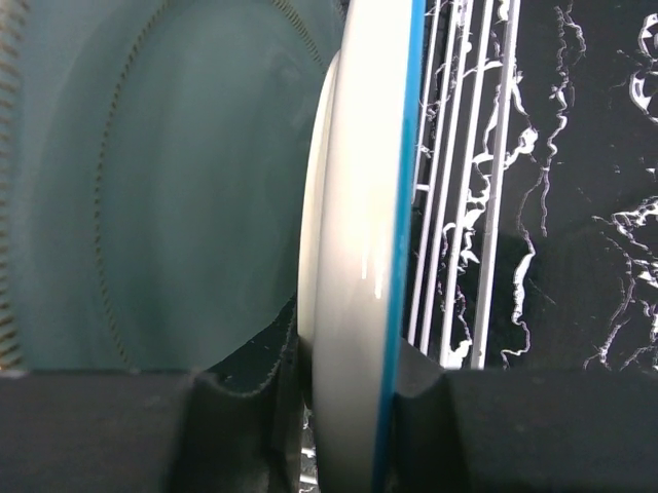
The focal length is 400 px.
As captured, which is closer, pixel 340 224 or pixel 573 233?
pixel 340 224

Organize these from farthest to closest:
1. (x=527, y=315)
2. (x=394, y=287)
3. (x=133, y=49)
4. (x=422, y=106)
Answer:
(x=422, y=106)
(x=527, y=315)
(x=133, y=49)
(x=394, y=287)

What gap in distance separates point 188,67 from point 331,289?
3.05 inches

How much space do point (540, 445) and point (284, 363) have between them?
69 millimetres

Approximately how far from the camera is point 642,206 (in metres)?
0.272

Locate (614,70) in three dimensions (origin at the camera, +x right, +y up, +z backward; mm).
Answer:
(206, 132, -291)

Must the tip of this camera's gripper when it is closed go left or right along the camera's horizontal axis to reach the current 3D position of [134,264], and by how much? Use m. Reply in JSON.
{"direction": "left", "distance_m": 0.047}

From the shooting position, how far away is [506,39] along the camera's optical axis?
30.1cm

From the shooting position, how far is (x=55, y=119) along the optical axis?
70 millimetres

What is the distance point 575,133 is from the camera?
0.285m

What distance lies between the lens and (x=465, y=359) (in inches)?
10.31

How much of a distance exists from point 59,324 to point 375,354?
5.9 centimetres

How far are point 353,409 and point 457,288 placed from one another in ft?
0.713

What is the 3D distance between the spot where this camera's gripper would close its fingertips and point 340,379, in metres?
0.080

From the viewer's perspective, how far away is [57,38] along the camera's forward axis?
69 millimetres

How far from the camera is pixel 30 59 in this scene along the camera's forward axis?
66 mm

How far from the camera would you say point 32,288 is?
68mm

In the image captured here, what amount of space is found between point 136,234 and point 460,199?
0.760 ft

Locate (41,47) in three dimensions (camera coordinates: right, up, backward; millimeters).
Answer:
(-49, 34, -67)

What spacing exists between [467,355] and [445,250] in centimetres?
7.1

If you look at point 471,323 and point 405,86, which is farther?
point 471,323

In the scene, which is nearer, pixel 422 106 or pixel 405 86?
pixel 405 86

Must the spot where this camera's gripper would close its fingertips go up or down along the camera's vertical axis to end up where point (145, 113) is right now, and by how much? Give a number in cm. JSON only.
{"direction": "up", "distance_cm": 5.2}

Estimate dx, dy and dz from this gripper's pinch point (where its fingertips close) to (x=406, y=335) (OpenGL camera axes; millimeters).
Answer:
(51, -37, -119)

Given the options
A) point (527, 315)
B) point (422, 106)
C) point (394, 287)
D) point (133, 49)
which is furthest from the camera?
point (422, 106)

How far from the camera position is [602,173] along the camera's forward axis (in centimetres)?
27.8

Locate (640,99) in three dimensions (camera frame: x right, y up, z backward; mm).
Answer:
(220, 109, -286)
